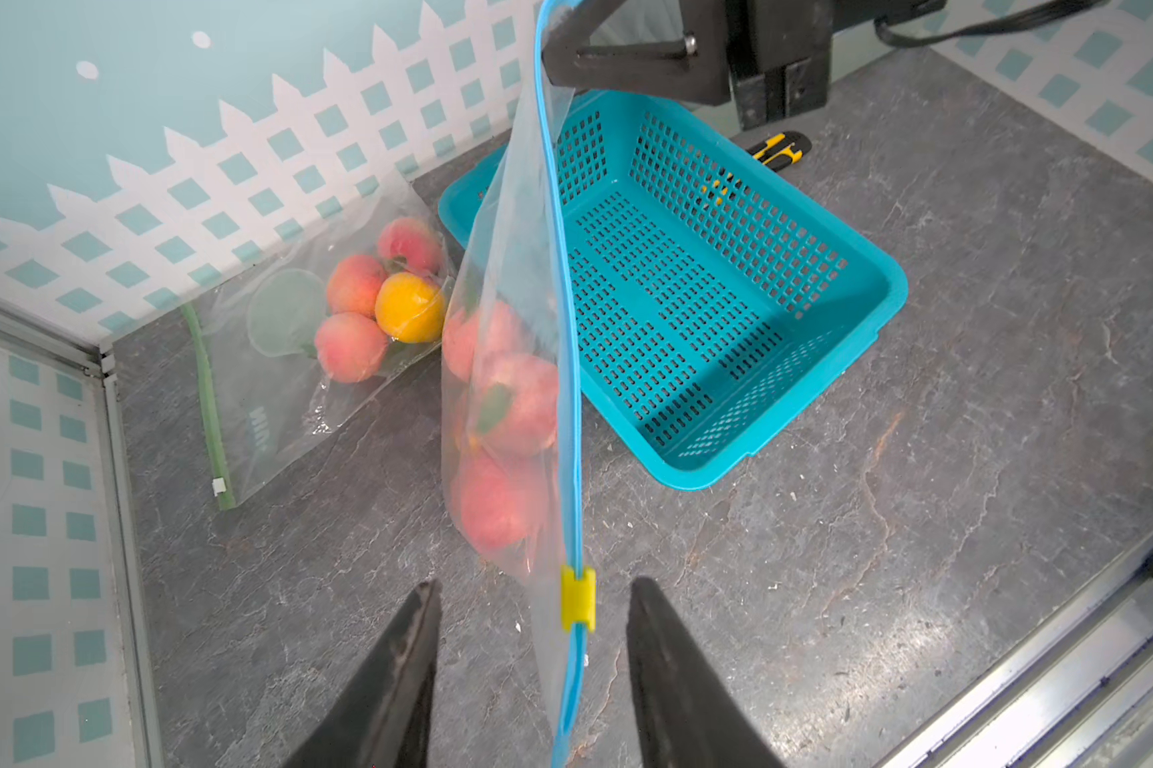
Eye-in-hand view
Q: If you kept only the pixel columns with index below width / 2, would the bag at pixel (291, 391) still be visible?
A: yes
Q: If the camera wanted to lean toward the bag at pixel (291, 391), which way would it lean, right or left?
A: left
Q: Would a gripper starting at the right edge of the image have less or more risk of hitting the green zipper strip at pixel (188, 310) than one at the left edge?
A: less
